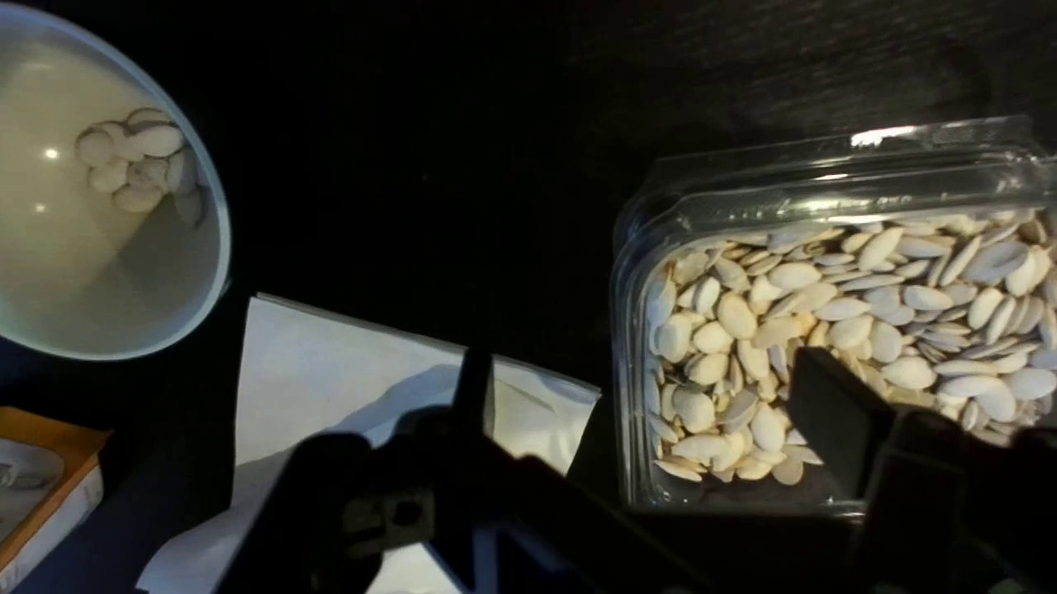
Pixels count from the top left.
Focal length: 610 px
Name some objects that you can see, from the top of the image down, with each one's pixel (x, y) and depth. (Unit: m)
1. clear plastic container: [980, 173]; 0.209 m
2. pumpkin seed: [879, 246]; 0.204 m
3. pumpkin seed: [913, 247]; 0.207 m
4. pumpkin seed: [964, 257]; 0.207 m
5. pumpkin seed: [993, 262]; 0.209 m
6. pumpkin seed: [792, 275]; 0.215 m
7. pumpkin seed: [731, 275]; 0.212 m
8. white bowl: [82, 277]; 0.232 m
9. pumpkin seed: [918, 298]; 0.217 m
10. pumpkin seed: [989, 299]; 0.215 m
11. pumpkin seed: [839, 308]; 0.228 m
12. pumpkin seed: [735, 317]; 0.223 m
13. pumpkin seed: [776, 331]; 0.229 m
14. pumpkin seed: [846, 333]; 0.231 m
15. pumpkin seed: [711, 337]; 0.225 m
16. white paper napkin: [305, 371]; 0.292 m
17. pumpkin seed: [768, 431]; 0.240 m

